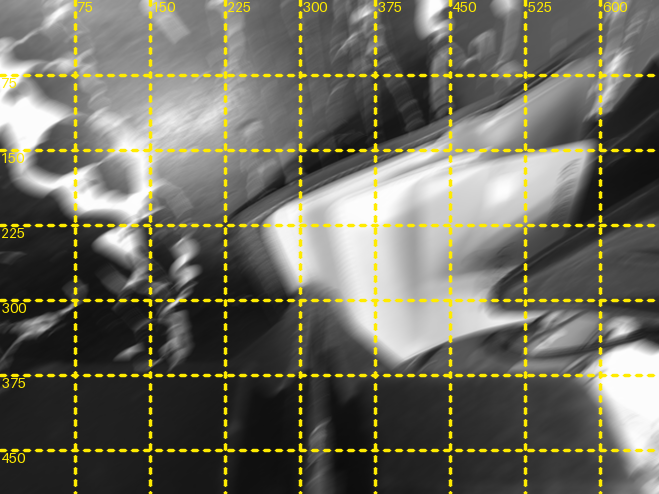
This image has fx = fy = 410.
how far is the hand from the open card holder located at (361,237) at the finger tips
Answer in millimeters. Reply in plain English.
From the end effector fingertips to the open card holder located at (361,237) it is 30mm.
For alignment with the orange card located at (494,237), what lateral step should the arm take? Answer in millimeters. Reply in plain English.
Compared with the fingertips, the orange card located at (494,237) sits off to the side by 61mm to the right.
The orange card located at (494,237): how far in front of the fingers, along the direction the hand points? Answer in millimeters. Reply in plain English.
Moving straight along its axis, the tool tip reaches the level of the orange card located at (494,237) after 11mm.
